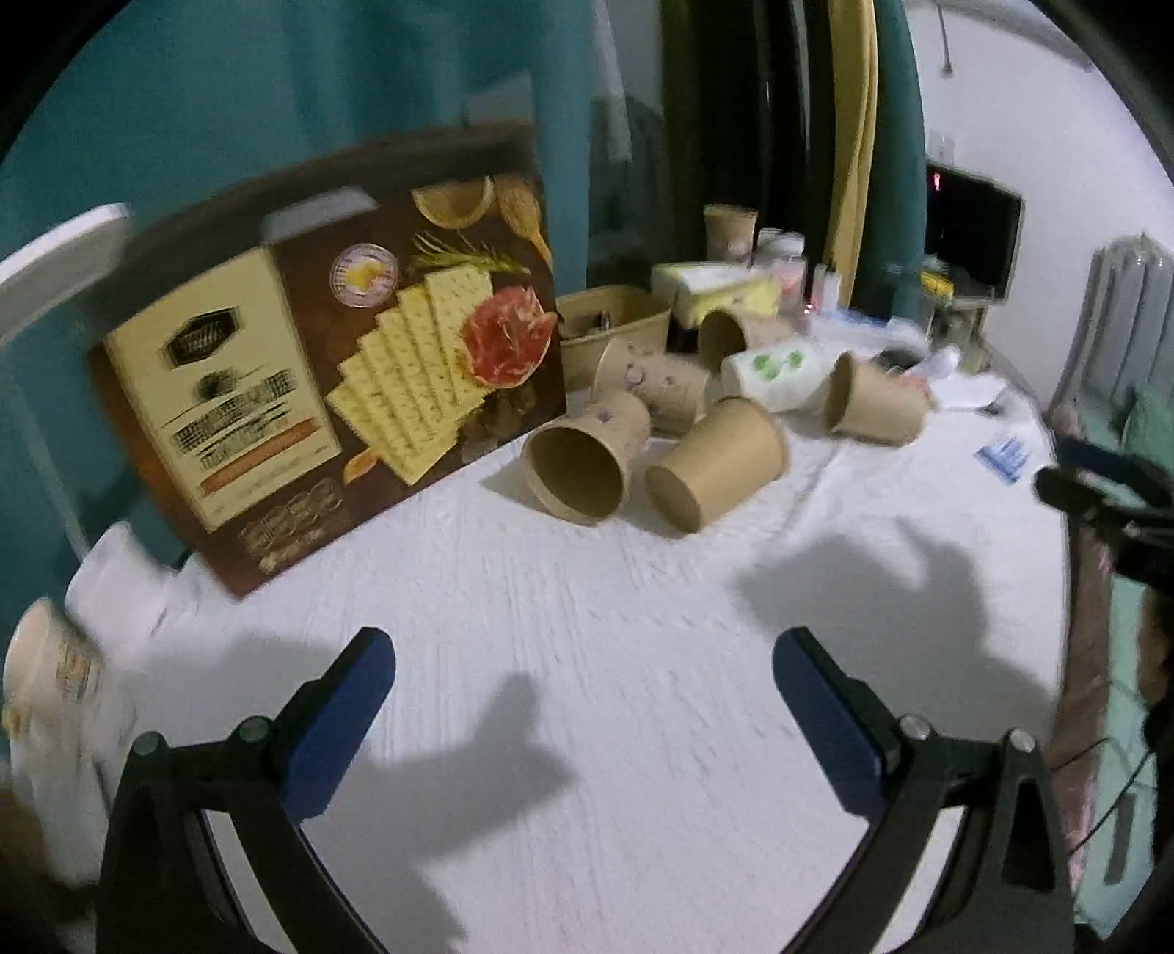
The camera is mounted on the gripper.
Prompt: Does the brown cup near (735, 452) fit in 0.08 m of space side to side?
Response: yes

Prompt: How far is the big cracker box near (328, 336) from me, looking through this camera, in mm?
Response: 227 mm

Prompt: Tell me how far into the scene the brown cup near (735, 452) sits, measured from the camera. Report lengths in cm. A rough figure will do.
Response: 26 cm

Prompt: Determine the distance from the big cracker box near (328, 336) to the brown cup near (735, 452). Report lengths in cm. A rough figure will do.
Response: 26 cm

